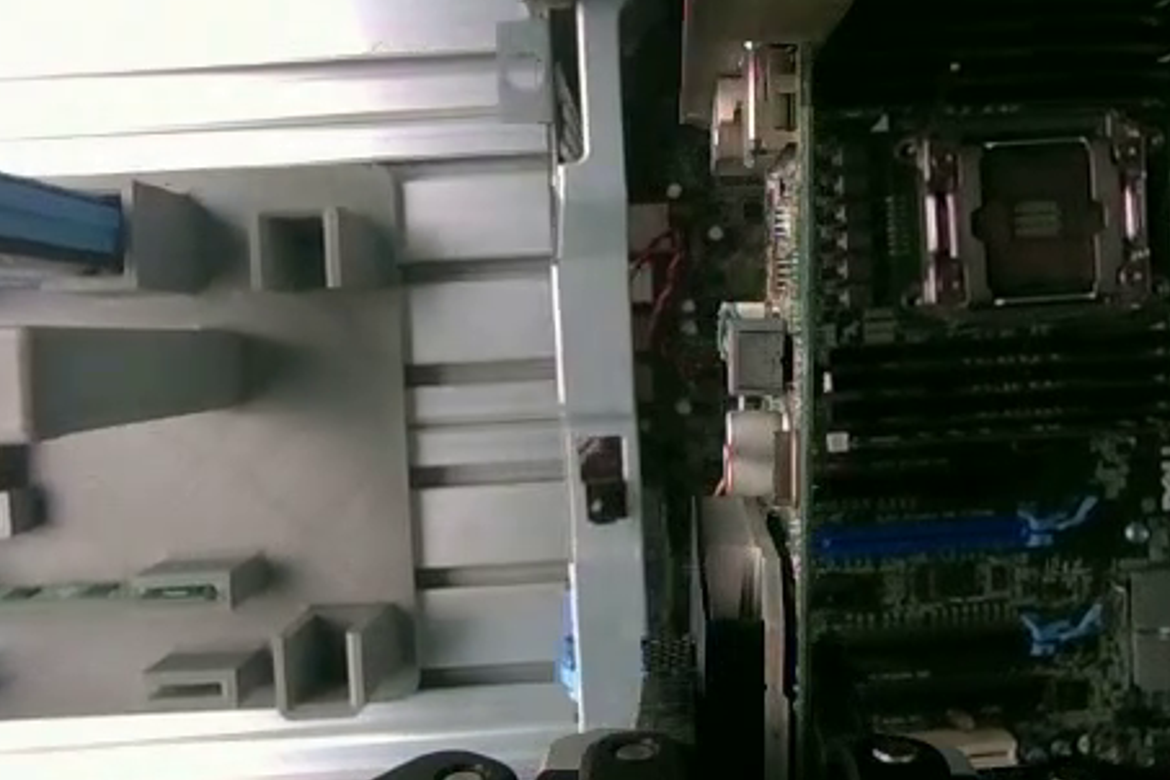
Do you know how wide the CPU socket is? About 3.3 in.
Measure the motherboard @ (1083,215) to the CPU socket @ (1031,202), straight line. About 0.8 in.
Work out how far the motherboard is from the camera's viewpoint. About 15.0 in.
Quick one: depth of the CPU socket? About 15.0 in.
